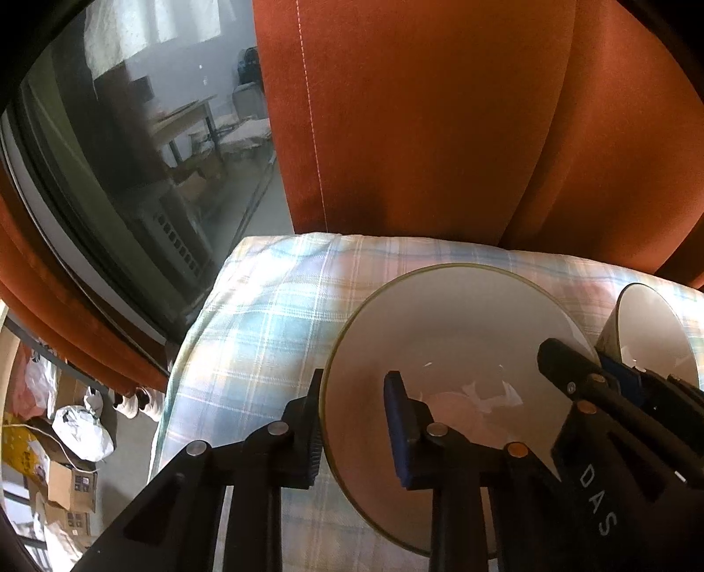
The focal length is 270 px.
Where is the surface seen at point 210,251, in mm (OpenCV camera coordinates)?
(-735, -282, 1218)

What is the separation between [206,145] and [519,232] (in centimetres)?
214.8

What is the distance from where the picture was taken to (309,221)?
0.257 m

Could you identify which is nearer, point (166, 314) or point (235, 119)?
point (166, 314)

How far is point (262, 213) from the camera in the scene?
1457mm

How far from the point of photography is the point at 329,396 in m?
0.094

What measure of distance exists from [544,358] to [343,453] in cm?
10.3

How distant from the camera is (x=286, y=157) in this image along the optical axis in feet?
0.659

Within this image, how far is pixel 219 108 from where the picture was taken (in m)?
1.526

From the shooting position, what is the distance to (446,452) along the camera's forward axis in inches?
2.45

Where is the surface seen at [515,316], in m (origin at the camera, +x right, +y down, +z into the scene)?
(0.080, 0.005, 0.118)

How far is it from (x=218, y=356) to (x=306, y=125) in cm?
18.9

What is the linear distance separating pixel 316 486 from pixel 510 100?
0.256 meters

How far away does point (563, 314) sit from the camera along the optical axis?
0.329 feet

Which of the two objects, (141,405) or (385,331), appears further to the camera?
(141,405)

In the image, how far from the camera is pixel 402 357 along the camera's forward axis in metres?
0.129

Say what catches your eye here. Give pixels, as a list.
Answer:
- window (132, 166)

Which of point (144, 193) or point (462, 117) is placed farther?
point (144, 193)
